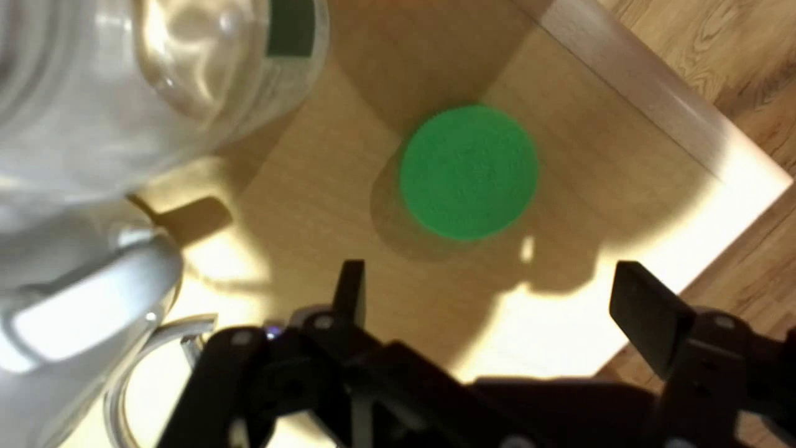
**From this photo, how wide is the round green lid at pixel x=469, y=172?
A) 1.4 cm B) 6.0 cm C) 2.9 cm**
B

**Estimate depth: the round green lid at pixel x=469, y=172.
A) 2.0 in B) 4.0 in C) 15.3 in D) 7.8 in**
D

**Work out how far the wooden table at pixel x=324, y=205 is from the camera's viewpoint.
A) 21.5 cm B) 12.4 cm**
A

